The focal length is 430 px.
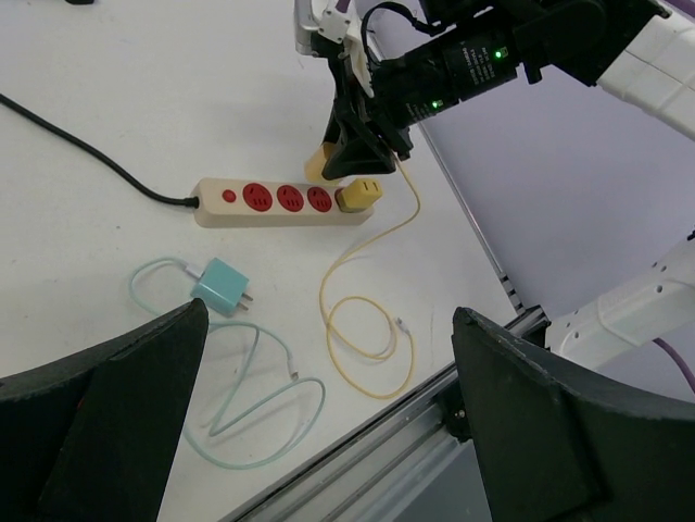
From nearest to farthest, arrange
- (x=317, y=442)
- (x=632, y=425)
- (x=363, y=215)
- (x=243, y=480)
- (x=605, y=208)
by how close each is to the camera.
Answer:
(x=632, y=425) → (x=243, y=480) → (x=317, y=442) → (x=363, y=215) → (x=605, y=208)

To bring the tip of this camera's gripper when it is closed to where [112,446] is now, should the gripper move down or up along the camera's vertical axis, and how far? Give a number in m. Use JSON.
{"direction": "down", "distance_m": 0.022}

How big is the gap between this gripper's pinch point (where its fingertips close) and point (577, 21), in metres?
0.272

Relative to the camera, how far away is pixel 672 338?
0.690m

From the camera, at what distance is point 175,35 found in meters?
0.553

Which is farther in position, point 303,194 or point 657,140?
point 657,140

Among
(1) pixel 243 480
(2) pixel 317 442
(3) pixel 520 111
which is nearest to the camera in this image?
(1) pixel 243 480

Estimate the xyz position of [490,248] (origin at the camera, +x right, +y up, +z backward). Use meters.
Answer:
(0.279, 0.029, -0.820)

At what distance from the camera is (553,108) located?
738 millimetres

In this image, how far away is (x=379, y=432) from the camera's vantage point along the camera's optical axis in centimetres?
49.4

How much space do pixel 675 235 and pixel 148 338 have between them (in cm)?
79.0

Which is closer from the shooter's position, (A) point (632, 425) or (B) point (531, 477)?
(A) point (632, 425)

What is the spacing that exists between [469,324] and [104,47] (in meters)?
0.542

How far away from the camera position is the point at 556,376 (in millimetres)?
84

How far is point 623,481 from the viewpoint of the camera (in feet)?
0.193

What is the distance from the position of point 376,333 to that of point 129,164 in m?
0.347

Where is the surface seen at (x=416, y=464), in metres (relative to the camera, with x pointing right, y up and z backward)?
(0.084, -0.241, -0.506)

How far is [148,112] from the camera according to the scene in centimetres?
48.0

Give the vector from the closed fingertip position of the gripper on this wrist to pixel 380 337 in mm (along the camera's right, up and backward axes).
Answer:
(51, -78, -405)

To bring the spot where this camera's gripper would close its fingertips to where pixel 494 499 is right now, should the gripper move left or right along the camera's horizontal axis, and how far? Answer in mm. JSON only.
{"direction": "right", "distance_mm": 43}

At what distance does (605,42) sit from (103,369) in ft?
1.138

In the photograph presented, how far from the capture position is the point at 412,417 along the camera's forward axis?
1.745ft

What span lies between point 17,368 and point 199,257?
0.181 meters

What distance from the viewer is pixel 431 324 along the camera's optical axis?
0.624 meters

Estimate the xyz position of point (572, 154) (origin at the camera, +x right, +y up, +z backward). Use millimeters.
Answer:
(395, 189, -734)

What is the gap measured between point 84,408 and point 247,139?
0.516m
